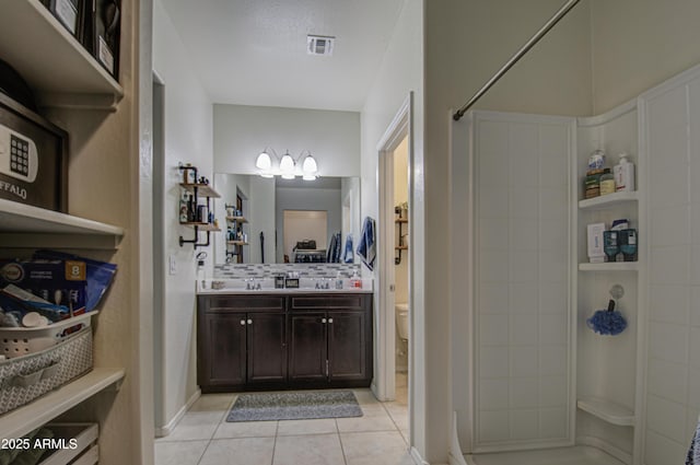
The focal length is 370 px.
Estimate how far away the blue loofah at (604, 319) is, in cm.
190.5
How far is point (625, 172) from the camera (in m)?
1.864
